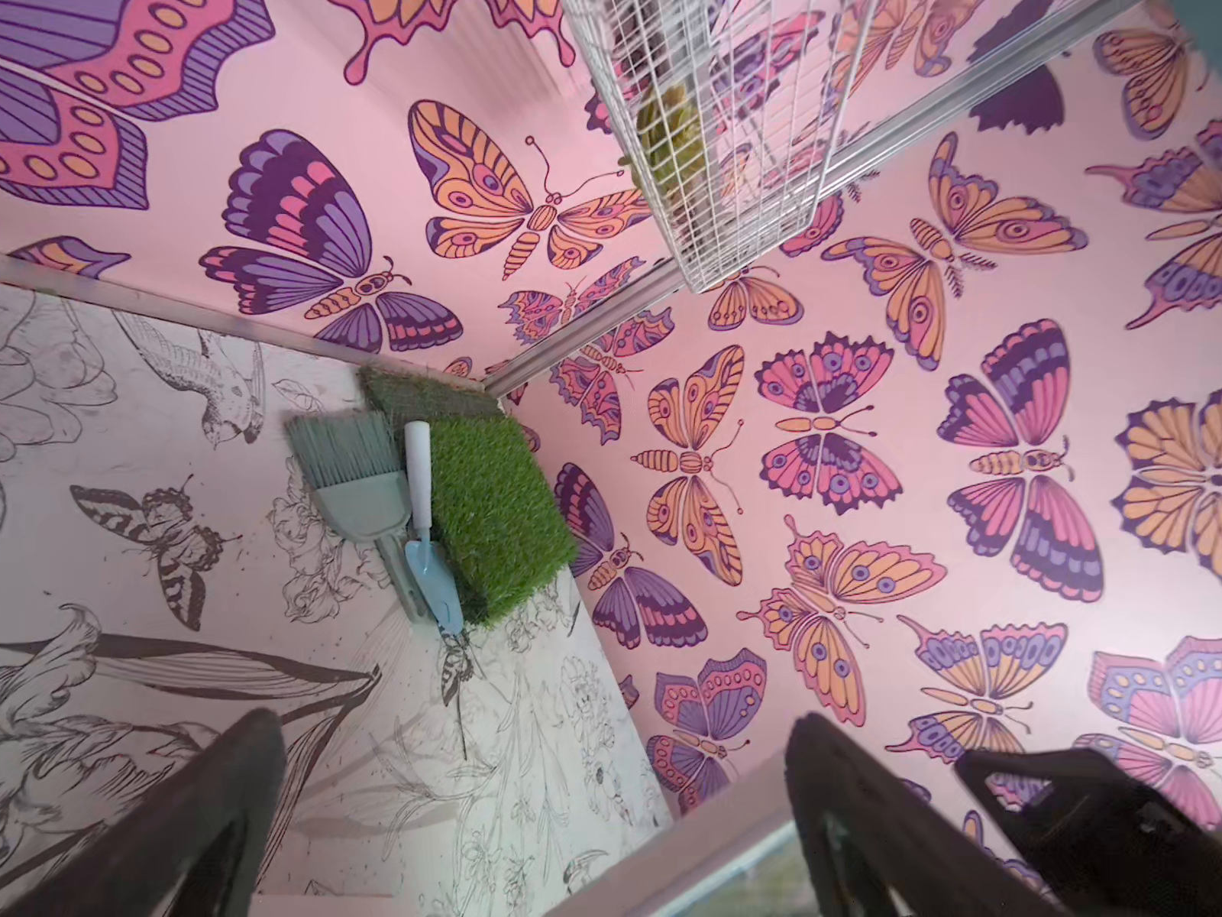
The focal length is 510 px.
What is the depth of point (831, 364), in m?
0.724
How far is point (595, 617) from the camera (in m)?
0.851
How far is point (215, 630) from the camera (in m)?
0.309
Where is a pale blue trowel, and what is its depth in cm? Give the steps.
Position in the image: (422, 555)
Opposite edges: (405, 424), (441, 631)
Size in the image = sqrt((441 - 405)^2 + (631 - 424)^2) = 210 px
Real size ≈ 19.2 cm
Depth = focal length * real size / size in the image = 510 * 19.2 / 210 = 46.6 cm
